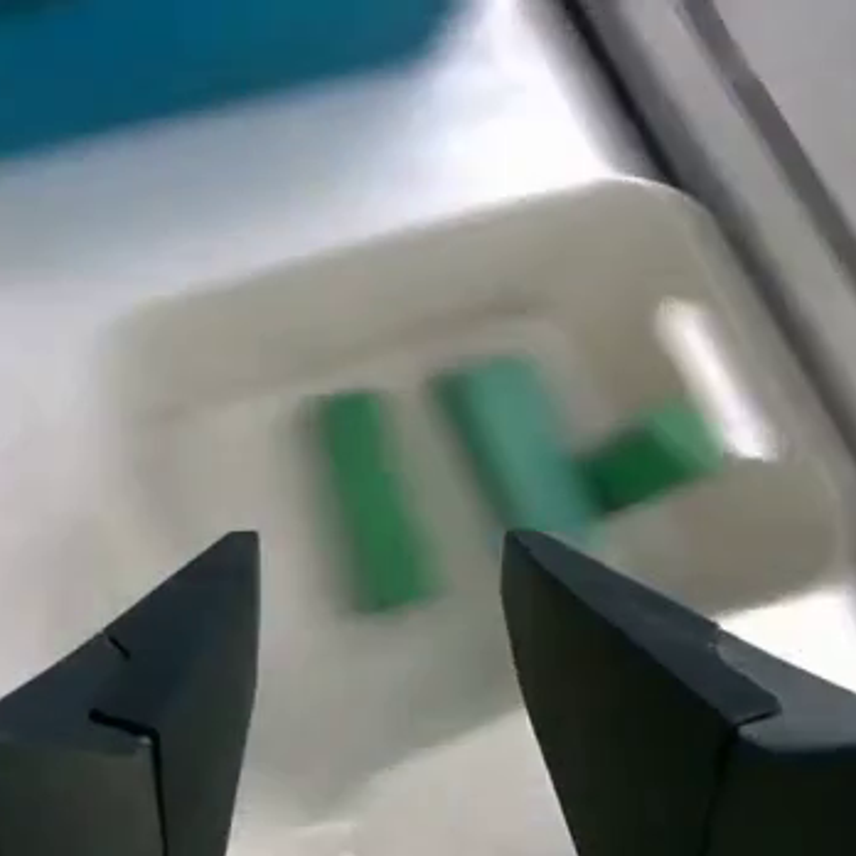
Query: Toward the green bar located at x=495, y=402 in the image: is the green block located at x=387, y=544 moved up or down?
A) up
B) down
Result: A
Query: Hey, can you tell me if the green block located at x=387, y=544 is wider than 0.98 cm?
A) No
B) Yes
Result: B
